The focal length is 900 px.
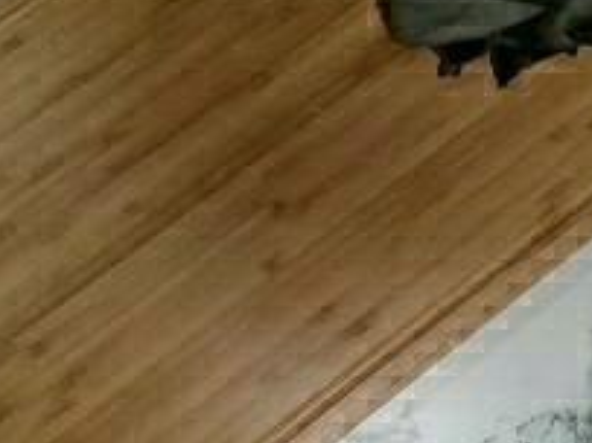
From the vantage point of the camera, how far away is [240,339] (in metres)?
0.442

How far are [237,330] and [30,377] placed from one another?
0.104 m

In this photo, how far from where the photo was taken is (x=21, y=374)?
1.464 ft

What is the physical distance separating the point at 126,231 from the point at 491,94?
198 mm

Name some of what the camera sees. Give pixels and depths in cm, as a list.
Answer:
- bamboo cutting board (202, 222): 45.3 cm

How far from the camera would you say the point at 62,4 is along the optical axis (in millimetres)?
479

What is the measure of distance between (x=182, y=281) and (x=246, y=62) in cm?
11.8

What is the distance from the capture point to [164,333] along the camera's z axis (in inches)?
17.48

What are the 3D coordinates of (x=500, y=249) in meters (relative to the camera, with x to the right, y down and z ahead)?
(0.102, 0.014, 0.445)

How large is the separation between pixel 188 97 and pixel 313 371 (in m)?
0.154

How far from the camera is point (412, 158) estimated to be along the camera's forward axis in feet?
1.491

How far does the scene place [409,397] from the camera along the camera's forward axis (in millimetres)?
450

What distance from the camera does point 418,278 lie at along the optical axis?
1.454 ft

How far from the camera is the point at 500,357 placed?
0.453 m

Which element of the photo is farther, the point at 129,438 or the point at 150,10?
the point at 150,10

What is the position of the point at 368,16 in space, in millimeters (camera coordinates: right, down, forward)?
(38, -108, 470)
